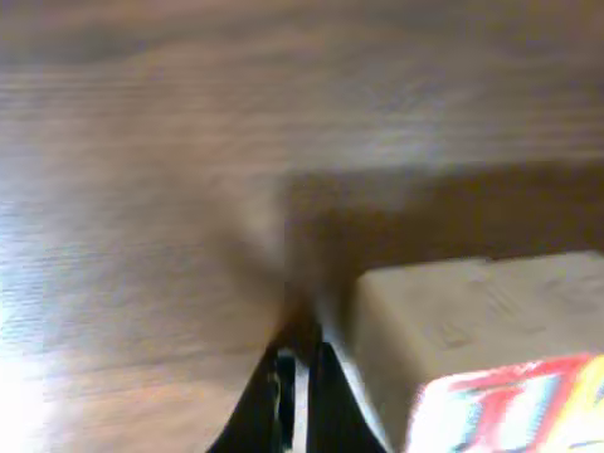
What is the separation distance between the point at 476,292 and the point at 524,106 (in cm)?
3.7

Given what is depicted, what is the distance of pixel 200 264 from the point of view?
8.0 centimetres

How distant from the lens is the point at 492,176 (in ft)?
0.279

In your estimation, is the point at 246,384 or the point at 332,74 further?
the point at 246,384

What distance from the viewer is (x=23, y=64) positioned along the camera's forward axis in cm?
5.8

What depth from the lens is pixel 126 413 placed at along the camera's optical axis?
3.65 inches

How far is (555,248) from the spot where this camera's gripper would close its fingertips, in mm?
71

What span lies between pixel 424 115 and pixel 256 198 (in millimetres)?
35

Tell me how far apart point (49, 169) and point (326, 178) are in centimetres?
4.8

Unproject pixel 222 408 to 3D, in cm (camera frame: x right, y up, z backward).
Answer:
(-2.0, -4.4, -9.9)

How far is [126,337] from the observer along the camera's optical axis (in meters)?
0.083

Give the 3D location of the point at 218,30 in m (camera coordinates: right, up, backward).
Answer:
(-0.013, 0.030, -0.062)

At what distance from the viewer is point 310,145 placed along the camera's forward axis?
0.242 ft

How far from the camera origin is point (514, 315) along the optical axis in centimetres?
7.9

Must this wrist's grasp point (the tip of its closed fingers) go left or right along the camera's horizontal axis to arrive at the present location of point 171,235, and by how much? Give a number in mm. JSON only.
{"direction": "left", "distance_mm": 19}

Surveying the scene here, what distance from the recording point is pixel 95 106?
2.48 inches

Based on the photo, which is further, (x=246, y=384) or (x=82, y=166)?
(x=246, y=384)

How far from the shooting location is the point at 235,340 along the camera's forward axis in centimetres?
9.0

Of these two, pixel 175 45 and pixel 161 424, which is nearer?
pixel 175 45

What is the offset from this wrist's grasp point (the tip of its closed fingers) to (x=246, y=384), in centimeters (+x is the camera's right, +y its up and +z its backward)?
(-0.8, -0.4, -0.1)

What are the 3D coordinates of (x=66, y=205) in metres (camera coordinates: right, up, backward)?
(-0.041, 0.004, -0.069)

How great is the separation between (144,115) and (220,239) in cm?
2.6

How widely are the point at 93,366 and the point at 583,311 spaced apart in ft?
0.326

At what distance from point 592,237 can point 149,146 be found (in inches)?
3.95
